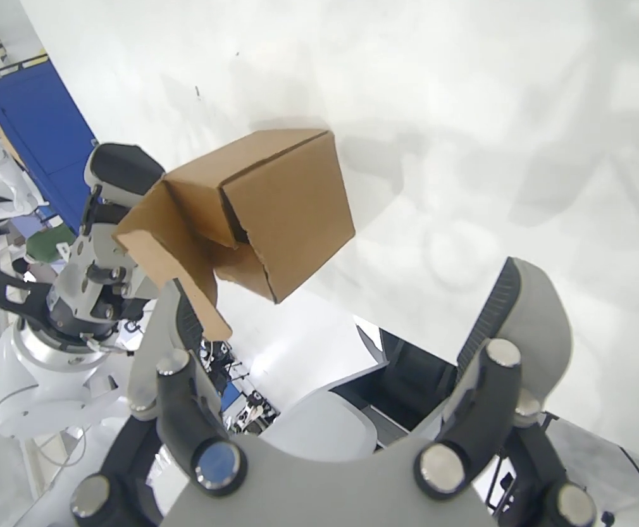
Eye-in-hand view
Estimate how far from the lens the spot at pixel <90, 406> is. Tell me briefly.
It's roughly 297 mm from the lens.

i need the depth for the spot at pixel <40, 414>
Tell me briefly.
Looks like 254 mm.

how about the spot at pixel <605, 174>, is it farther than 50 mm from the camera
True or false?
true

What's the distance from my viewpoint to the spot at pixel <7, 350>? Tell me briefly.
Approximately 240 mm.

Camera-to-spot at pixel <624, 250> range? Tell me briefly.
Close to 115 mm.

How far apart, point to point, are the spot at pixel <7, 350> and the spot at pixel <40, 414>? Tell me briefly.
Straight line: 64 mm.

